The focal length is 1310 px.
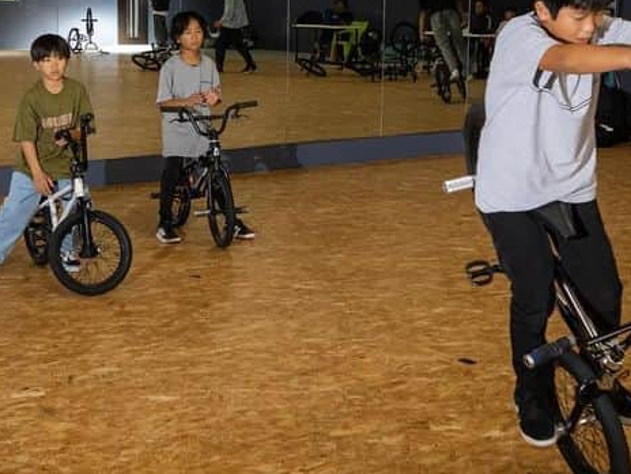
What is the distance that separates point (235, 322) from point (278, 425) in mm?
1458

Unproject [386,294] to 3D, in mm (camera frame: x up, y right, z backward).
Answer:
(-283, 350, -6660)

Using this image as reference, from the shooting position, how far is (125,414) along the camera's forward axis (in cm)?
462

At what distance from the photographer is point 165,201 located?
774 cm

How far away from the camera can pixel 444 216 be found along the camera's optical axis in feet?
29.8

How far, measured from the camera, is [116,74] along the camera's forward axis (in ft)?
32.4

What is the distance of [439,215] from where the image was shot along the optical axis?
9.14 metres

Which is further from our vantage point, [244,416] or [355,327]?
[355,327]

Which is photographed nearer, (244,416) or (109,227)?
(244,416)

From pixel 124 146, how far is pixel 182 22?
9.42 ft

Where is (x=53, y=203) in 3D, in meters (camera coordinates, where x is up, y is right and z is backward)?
(0.16, -1.27, -6.28)

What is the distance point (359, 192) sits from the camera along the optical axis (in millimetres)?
10165

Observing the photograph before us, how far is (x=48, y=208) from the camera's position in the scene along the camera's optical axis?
21.6ft

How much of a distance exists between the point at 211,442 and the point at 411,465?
0.66 metres

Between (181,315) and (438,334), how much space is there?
1.17m

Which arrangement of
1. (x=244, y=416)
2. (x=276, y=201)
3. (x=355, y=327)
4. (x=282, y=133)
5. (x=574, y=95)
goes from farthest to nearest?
1. (x=282, y=133)
2. (x=276, y=201)
3. (x=355, y=327)
4. (x=244, y=416)
5. (x=574, y=95)

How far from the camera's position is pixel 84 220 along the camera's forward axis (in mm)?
6205

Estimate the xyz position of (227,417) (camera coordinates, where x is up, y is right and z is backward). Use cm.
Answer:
(-64, -31, -464)

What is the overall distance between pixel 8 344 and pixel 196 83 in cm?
253

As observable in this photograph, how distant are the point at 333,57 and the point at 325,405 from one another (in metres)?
7.29

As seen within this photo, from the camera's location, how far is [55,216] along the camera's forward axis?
20.8 ft

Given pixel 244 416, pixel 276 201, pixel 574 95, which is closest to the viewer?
pixel 574 95

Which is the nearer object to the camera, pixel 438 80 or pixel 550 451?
pixel 550 451
